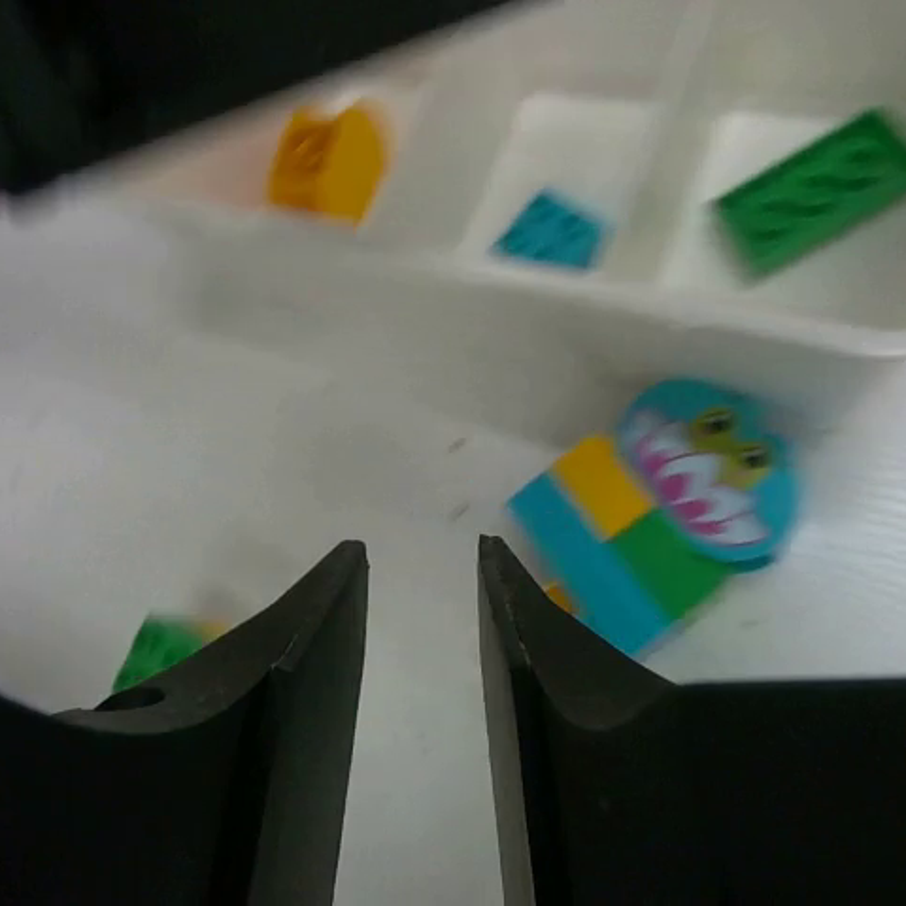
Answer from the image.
Query: Putting the green lego at [855, 170] and the yellow brick at [587, 472] in a lunchbox without changing their sideways order in the image, on which side does the yellow brick at [587, 472] end up: right or left?
Result: left
Query: If you removed whichever of the yellow brick at [587, 472] or the green lego at [855, 170] is further right in the image, which would remain?
Result: the yellow brick
